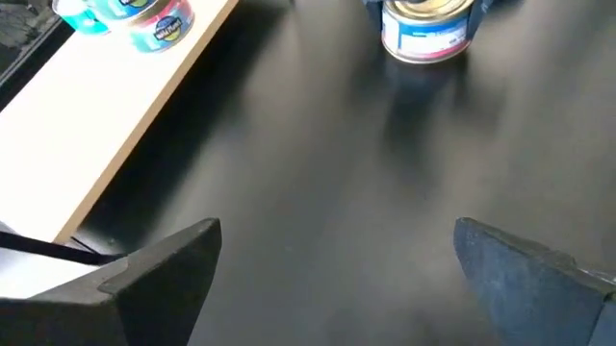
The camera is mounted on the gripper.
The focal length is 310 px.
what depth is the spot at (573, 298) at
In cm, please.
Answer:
about 6.4 cm
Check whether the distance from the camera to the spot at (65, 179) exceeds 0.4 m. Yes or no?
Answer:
no
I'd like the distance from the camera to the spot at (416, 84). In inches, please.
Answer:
about 10.8 in
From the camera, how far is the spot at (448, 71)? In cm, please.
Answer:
about 27.2 cm
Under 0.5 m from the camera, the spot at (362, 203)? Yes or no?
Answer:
yes
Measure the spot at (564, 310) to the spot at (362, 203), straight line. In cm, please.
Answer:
about 17.6 cm
